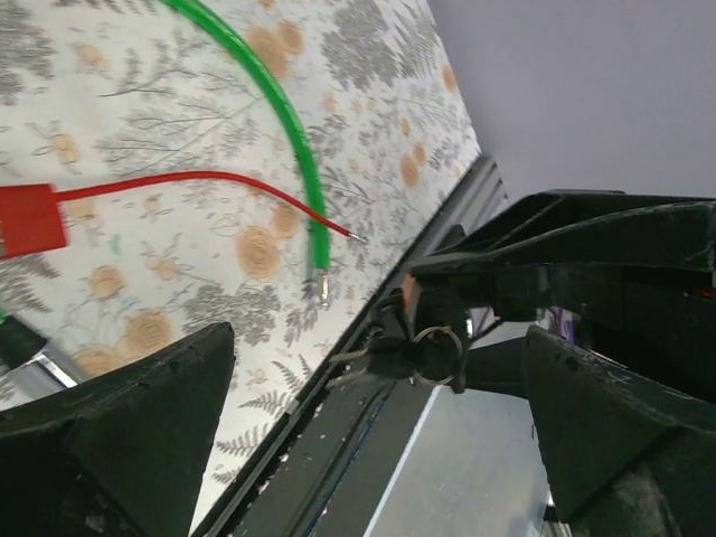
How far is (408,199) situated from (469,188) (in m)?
0.176

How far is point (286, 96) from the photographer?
42.2cm

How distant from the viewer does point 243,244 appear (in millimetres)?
363

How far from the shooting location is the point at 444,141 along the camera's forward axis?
657 mm

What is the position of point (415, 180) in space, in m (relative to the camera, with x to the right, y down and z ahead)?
(0.070, -0.106, 0.579)

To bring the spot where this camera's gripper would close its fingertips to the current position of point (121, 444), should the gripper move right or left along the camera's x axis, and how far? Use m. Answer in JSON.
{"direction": "left", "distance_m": 0.047}

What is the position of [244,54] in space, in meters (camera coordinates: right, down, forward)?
(-0.088, -0.167, 0.379)

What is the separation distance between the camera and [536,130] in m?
0.734

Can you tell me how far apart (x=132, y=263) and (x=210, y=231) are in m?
0.062

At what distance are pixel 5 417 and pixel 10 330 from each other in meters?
0.180

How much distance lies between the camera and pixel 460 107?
0.714 meters

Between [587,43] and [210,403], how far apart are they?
0.708m

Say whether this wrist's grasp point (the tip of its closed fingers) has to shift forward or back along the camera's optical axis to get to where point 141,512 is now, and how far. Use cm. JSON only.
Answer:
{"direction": "back", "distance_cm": 5.5}

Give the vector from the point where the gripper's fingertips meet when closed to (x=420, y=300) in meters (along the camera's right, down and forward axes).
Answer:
(0.021, -0.007, 0.053)

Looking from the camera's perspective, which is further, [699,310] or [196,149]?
[196,149]

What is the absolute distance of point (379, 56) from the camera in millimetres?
552

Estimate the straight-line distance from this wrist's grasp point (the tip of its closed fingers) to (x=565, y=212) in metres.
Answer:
0.116

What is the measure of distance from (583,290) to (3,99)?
30.5cm

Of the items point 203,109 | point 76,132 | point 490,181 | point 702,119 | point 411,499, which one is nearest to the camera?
point 76,132

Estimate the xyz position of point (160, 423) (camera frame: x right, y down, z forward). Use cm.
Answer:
(-4.1, 3.3, 10.2)

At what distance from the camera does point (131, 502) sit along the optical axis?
0.091 metres

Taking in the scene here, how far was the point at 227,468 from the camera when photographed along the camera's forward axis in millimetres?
325

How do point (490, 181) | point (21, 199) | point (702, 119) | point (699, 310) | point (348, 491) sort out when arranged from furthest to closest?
point (490, 181) > point (702, 119) > point (348, 491) > point (21, 199) > point (699, 310)

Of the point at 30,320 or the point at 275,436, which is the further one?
the point at 275,436

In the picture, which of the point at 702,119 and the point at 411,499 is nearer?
the point at 411,499

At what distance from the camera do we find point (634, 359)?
0.197 m

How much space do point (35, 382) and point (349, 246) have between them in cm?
28.1
